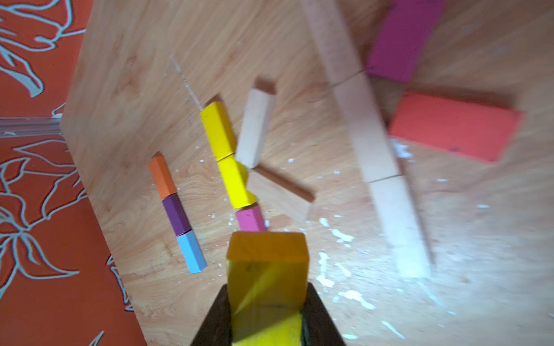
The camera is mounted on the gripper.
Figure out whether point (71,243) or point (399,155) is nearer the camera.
point (399,155)

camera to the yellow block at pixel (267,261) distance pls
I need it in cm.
approx. 7.2 cm

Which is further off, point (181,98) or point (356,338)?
point (181,98)

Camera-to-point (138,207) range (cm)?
approx. 43.3 cm

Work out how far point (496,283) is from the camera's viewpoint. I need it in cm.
approx. 15.4 cm

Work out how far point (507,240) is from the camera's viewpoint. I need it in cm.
approx. 14.7 cm

